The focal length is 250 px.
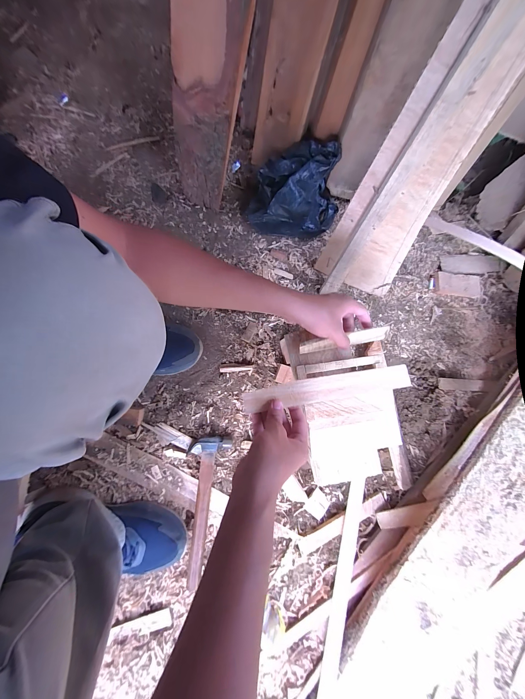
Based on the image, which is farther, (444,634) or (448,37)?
(444,634)

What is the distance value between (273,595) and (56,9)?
1.666m

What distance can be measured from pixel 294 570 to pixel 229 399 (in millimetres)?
373

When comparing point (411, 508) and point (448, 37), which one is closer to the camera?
point (448, 37)

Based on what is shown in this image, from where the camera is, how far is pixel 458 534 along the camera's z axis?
0.435 meters

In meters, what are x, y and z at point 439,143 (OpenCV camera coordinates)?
(0.262, -0.306, 0.362)

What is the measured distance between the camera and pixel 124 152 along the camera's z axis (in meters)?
0.652

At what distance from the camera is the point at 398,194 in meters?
0.414

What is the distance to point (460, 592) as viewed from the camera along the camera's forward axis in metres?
0.422

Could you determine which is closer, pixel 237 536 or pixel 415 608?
pixel 237 536

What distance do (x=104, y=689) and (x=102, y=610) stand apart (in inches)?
15.19

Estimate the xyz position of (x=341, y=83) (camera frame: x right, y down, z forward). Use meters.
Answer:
(0.158, -0.531, 0.489)

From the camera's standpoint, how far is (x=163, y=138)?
0.666m

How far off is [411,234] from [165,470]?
2.246ft

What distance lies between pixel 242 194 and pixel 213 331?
377mm

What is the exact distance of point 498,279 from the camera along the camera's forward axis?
24.17 inches

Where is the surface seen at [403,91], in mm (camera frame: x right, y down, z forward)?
(244, -449, 426)

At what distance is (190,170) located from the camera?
0.560m

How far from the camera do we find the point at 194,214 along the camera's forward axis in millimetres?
615

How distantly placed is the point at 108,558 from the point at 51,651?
149 mm

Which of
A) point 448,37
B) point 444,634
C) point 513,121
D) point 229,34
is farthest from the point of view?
point 513,121

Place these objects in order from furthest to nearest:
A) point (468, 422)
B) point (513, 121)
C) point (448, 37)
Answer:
point (513, 121) → point (468, 422) → point (448, 37)

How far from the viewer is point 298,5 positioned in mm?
402
